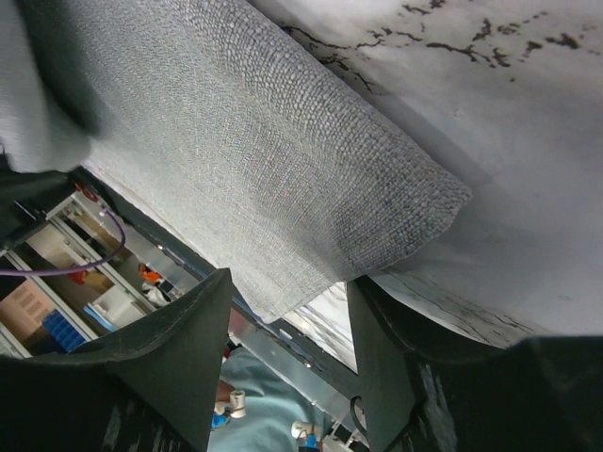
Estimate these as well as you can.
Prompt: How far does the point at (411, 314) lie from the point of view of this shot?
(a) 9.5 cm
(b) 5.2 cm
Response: (a) 9.5 cm

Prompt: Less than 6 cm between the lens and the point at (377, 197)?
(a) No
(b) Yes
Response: (a) No

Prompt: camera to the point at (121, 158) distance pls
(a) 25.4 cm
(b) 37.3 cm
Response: (a) 25.4 cm

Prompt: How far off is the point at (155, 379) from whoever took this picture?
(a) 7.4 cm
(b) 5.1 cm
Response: (a) 7.4 cm

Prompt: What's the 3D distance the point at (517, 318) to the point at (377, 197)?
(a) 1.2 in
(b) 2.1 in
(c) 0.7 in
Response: (b) 2.1 in

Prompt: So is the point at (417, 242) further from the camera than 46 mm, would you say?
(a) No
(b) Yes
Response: (b) Yes

